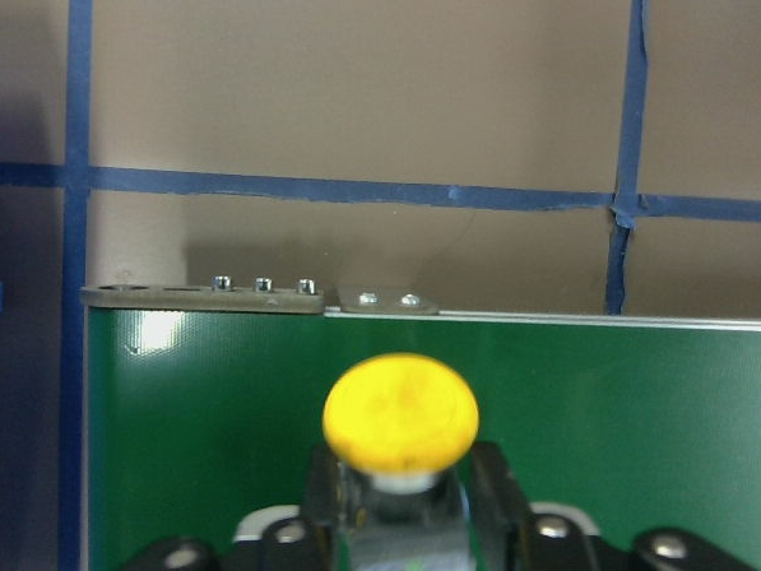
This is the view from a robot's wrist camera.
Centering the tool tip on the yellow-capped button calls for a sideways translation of 0.1 cm to the left.
